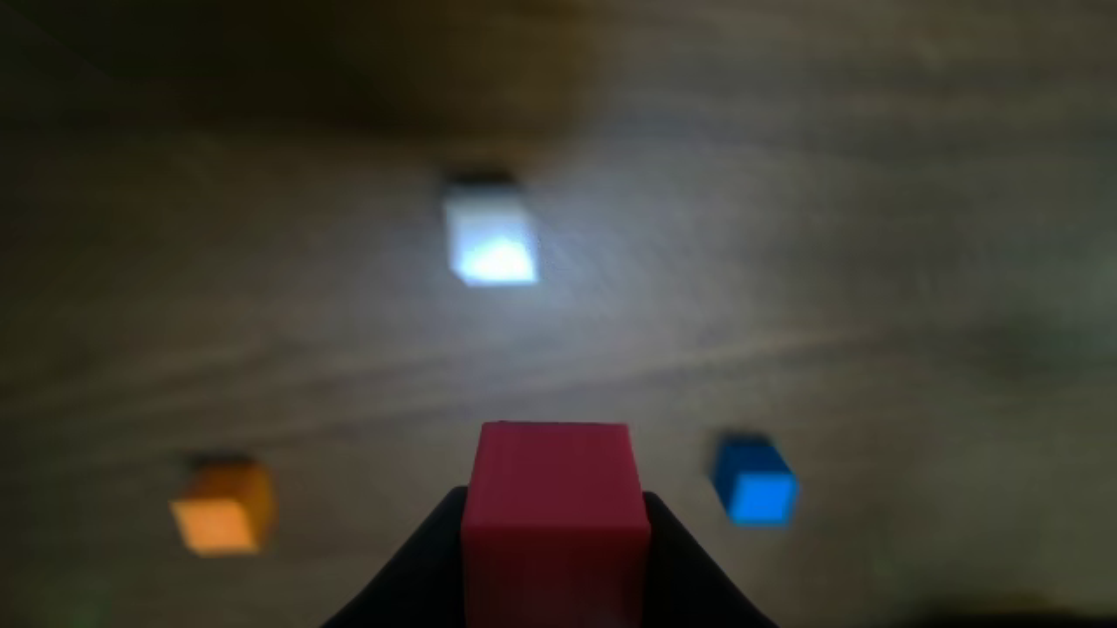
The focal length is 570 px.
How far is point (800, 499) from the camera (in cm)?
28.9
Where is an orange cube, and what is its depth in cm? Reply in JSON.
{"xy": [222, 508], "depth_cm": 23.7}
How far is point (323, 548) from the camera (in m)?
0.277
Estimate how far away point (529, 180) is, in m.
0.211
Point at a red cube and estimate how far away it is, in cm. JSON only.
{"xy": [555, 529], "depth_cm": 7.8}
